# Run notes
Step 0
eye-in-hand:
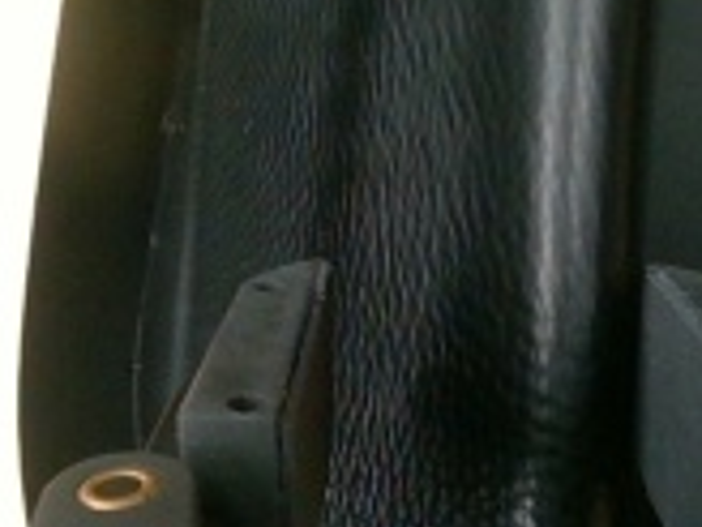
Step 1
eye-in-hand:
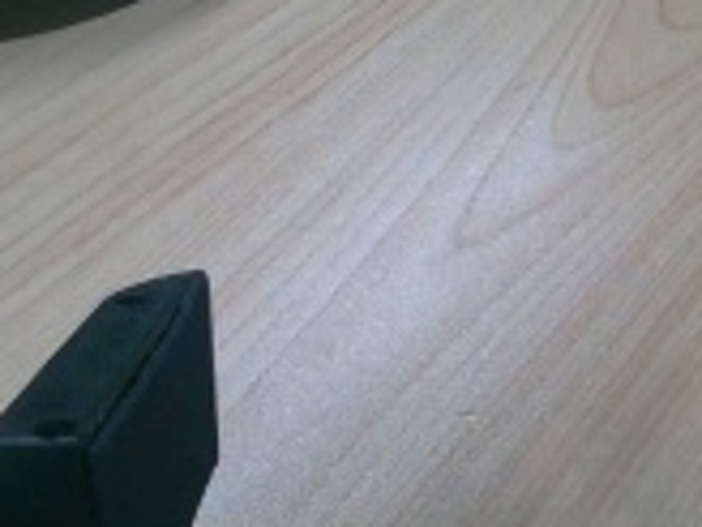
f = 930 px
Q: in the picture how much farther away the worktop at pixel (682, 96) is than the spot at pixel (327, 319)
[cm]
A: 2.9 cm
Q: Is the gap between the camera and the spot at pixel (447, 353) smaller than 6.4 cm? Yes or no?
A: no
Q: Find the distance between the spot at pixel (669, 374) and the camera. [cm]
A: 14.8 cm
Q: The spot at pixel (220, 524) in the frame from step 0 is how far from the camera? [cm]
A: 7.6 cm
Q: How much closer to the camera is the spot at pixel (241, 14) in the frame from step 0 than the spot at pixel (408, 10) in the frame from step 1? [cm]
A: 3.0 cm
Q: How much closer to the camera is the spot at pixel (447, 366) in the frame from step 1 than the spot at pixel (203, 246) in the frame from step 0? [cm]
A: 3.1 cm
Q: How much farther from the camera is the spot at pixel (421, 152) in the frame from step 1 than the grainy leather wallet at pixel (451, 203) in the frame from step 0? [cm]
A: 6.6 cm
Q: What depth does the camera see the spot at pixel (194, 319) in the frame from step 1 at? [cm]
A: 9.4 cm
